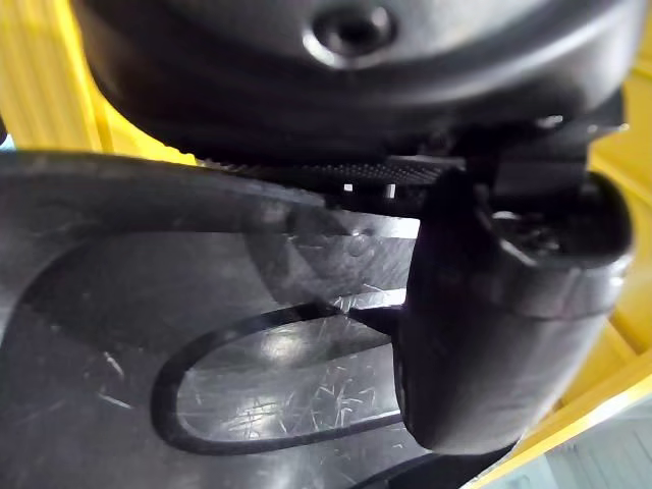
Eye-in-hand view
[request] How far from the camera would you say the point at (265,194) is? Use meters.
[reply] approx. 0.069 m
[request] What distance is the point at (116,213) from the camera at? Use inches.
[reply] approx. 2.4 in
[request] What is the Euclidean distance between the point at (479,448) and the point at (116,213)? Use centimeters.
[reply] approx. 11.1 cm
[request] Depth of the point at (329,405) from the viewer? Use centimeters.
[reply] approx. 15.0 cm
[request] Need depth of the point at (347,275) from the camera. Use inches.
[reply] approx. 4.4 in
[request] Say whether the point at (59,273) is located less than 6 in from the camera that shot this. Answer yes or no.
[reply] yes
